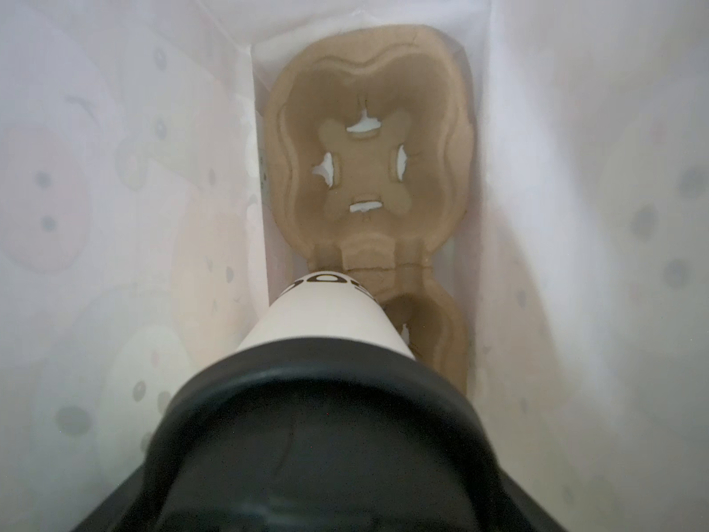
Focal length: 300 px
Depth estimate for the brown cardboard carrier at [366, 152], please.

17.8cm.

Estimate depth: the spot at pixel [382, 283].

Roughly 17.6cm from the viewpoint.

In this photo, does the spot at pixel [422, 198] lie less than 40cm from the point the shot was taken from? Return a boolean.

true

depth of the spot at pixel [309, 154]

16.9cm from the camera.

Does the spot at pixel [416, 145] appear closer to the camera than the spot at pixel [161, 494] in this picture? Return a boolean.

false

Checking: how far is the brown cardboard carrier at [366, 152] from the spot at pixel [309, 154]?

Roughly 3.3cm in a straight line.

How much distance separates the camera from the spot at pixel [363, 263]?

The spot at pixel [363, 263] sits about 17.6cm away.

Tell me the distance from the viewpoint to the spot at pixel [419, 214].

The camera is 17.1cm from the spot at pixel [419, 214].

